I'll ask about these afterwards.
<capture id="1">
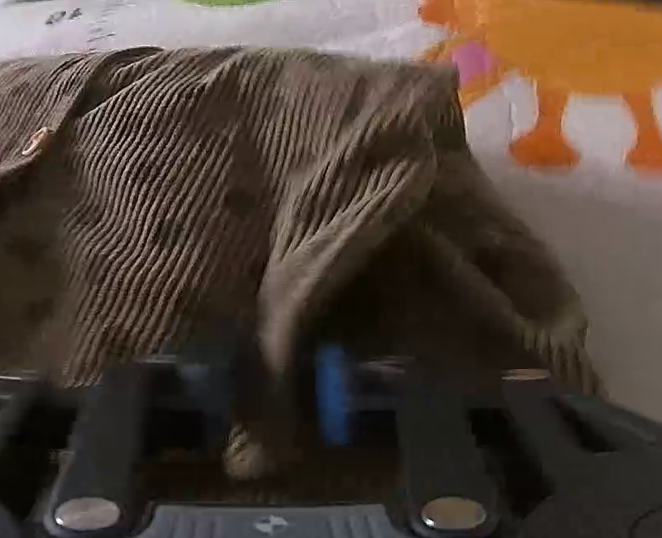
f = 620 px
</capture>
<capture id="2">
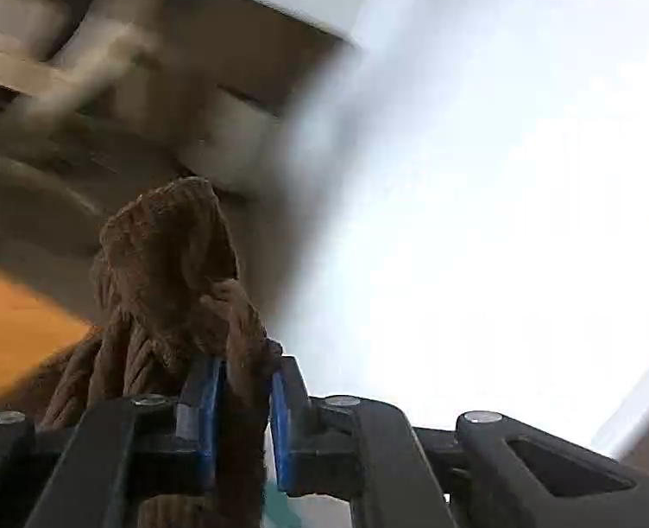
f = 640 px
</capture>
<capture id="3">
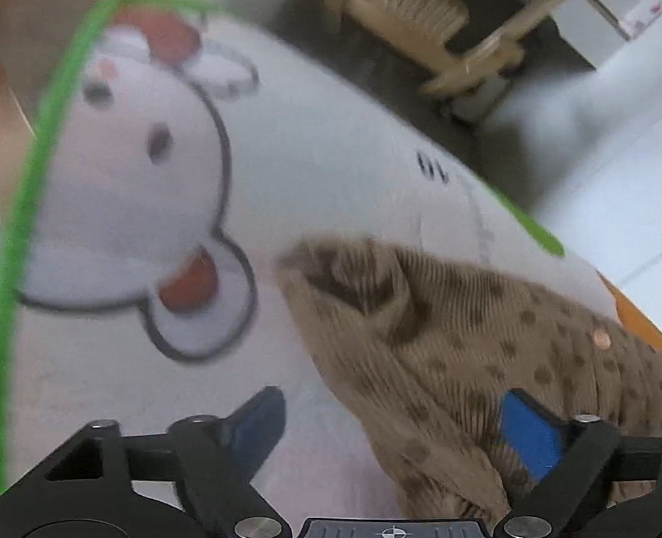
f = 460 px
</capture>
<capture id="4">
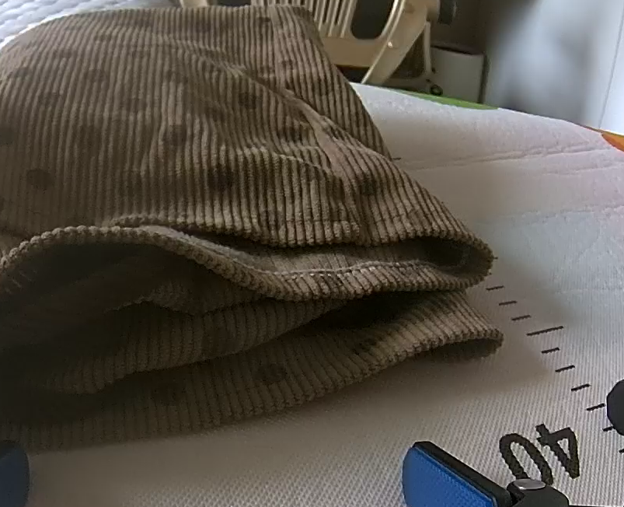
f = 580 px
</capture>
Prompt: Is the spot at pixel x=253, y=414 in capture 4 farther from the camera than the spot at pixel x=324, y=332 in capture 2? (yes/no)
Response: No

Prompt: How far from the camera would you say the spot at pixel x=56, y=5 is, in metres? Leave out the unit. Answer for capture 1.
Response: 0.407

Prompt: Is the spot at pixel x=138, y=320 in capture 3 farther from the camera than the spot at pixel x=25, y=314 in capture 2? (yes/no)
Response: No

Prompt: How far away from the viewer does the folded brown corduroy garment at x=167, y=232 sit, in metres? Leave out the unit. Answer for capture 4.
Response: 0.156

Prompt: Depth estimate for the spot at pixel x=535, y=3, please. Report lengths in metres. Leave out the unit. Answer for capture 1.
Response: 0.304

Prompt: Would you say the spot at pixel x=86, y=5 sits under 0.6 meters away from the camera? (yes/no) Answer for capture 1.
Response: Yes

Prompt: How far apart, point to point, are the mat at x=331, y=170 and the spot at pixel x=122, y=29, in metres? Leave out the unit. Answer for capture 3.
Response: 0.168

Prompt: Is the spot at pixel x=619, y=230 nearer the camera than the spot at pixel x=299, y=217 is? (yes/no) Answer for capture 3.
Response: No

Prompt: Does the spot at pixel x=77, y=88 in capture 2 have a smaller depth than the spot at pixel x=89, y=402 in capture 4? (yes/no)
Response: No

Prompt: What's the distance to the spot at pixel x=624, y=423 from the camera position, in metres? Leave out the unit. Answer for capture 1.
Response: 0.077

